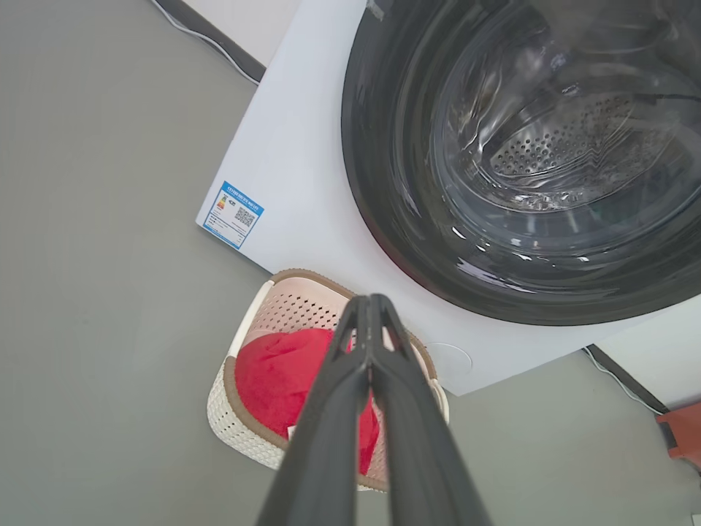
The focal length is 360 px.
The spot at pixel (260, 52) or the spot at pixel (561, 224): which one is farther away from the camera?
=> spot at pixel (260, 52)
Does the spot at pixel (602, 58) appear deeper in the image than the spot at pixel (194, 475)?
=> No.
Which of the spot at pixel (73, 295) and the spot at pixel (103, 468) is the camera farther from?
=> spot at pixel (73, 295)
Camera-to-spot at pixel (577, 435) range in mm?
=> 999
